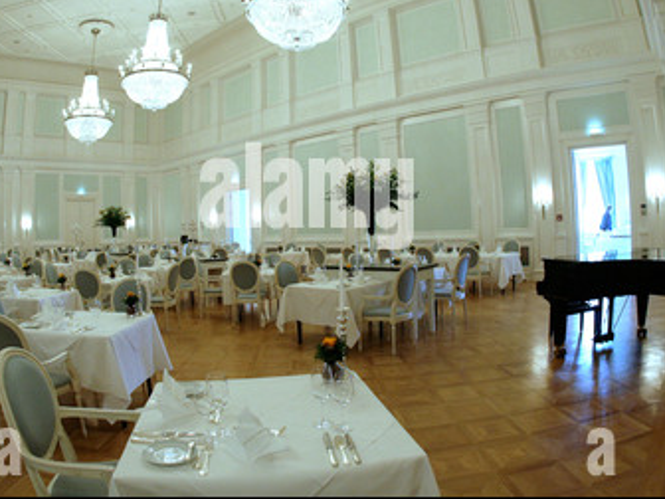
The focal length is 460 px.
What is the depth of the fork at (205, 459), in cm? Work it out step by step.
Edge pixels: (206, 438), (202, 476)
Actual size across the view: about 10.8 cm
Apparent size = sqrt((206 - 202)^2 + (476 - 438)^2) = 38 px
Depth = focal length * actual size / apparent size = 460 * 10.8 / 38 = 130.7 cm
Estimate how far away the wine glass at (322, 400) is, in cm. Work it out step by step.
Edge pixels: (319, 365), (327, 427)
Actual size across the view: about 21.6 cm
Apparent size = sqrt((327 - 319)^2 + (427 - 365)^2) = 63 px
Depth = focal length * actual size / apparent size = 460 * 21.6 / 63 = 157.7 cm
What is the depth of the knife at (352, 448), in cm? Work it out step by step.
Edge pixels: (345, 433), (357, 465)
Actual size across the view: about 9.6 cm
Apparent size = sqrt((357 - 345)^2 + (465 - 433)^2) = 34 px
Depth = focal length * actual size / apparent size = 460 * 9.6 / 34 = 129.9 cm
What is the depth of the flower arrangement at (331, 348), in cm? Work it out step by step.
Edge pixels: (316, 350), (347, 350)
Actual size across the view: about 10.8 cm
Apparent size = 347 - 316 = 31 px
Depth = focal length * actual size / apparent size = 460 * 10.8 / 31 = 160.3 cm
